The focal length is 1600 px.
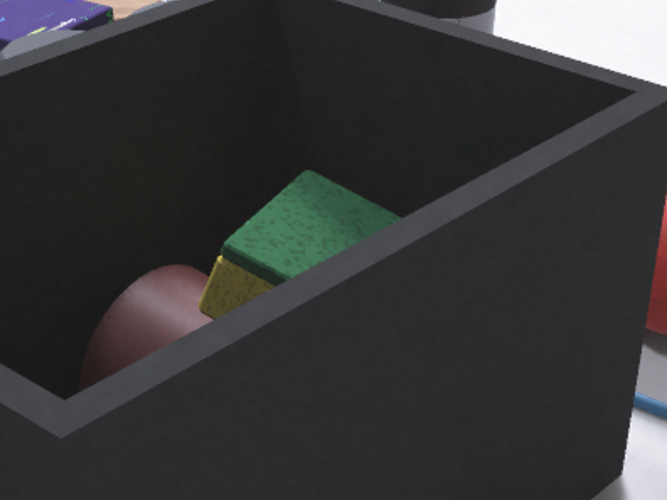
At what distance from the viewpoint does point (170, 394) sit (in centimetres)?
41.1

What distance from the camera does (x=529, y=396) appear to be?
577 millimetres

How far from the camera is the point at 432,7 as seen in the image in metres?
0.81

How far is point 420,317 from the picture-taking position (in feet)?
1.63

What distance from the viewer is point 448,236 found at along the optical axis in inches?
19.48

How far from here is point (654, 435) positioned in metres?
0.70
